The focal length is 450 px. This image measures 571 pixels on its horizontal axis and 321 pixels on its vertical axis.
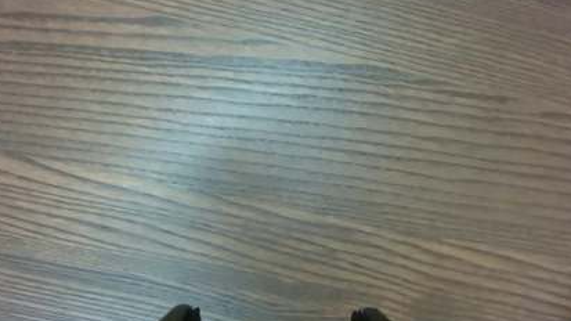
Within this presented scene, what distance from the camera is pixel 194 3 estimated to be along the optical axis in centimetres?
32.9

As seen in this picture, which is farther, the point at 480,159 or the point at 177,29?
the point at 480,159

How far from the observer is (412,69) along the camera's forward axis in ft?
1.139

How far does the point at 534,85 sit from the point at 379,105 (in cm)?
12.7

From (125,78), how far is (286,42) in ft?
0.400

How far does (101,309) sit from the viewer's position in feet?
1.067

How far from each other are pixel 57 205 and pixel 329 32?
23.8cm

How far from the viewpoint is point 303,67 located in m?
0.338

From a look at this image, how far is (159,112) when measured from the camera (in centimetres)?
32.7

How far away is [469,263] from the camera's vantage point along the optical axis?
355 mm

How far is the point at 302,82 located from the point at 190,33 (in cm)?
9.0

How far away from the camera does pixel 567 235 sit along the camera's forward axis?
36.4cm

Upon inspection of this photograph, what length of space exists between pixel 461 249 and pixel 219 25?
0.253 m

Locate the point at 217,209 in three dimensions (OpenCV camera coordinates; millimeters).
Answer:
(-51, 37, 333)

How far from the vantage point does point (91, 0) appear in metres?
0.321

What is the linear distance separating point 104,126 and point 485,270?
313 millimetres

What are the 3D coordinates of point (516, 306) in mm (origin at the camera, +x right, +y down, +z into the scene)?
(185, 117, 360)

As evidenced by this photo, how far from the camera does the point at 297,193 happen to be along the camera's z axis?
33.9 centimetres

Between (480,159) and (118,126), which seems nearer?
(118,126)

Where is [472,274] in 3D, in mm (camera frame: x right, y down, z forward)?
(147, 90, 356)
